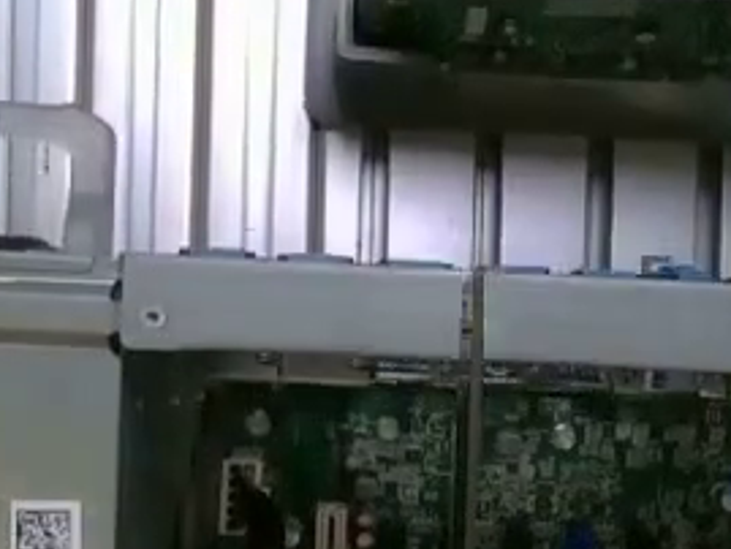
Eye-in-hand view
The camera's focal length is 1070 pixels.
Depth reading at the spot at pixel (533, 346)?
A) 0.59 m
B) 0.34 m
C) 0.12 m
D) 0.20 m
D) 0.20 m

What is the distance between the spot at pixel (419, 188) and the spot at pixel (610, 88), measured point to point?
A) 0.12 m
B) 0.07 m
B) 0.07 m

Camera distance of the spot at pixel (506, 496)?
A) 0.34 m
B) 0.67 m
A) 0.34 m

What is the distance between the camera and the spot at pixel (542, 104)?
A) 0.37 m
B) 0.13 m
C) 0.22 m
A) 0.37 m

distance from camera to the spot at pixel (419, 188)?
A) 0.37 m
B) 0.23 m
A) 0.37 m

